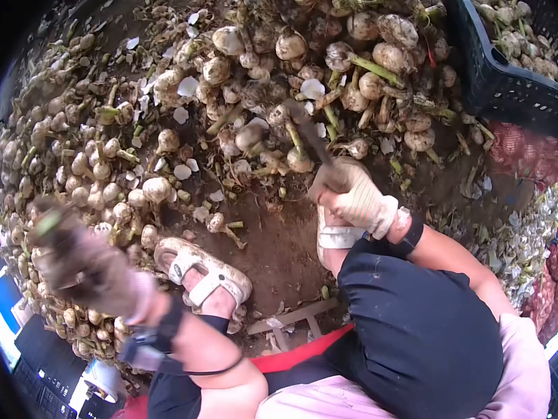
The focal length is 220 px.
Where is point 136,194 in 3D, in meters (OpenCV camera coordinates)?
(-0.314, -0.035, 0.394)

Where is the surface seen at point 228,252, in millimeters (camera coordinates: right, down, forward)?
(-118, 98, 483)

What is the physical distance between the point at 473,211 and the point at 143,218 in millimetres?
864

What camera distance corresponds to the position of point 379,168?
395 mm

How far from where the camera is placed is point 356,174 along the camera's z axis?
0.26 m

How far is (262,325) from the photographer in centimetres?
53.5

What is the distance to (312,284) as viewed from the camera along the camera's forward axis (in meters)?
0.51

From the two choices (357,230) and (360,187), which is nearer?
(360,187)

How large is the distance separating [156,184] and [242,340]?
0.51 m

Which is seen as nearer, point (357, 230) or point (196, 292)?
point (357, 230)

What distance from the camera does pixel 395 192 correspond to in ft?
1.36

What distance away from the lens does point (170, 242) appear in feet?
1.38

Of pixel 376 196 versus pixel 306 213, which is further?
pixel 306 213

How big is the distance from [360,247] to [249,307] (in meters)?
0.38

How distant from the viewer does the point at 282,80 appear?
12.11 inches

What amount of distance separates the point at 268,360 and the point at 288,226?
1.043 ft

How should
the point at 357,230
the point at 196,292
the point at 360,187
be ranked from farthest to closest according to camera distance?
the point at 196,292 → the point at 357,230 → the point at 360,187

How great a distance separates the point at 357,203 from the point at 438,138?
314 millimetres

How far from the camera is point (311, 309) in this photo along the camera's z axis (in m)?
0.52

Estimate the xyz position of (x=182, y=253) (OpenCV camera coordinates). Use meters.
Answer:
(-0.210, 0.093, 0.424)

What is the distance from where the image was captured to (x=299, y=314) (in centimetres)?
52.8

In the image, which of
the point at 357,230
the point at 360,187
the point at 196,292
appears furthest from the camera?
the point at 196,292

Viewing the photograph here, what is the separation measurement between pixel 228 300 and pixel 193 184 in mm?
266
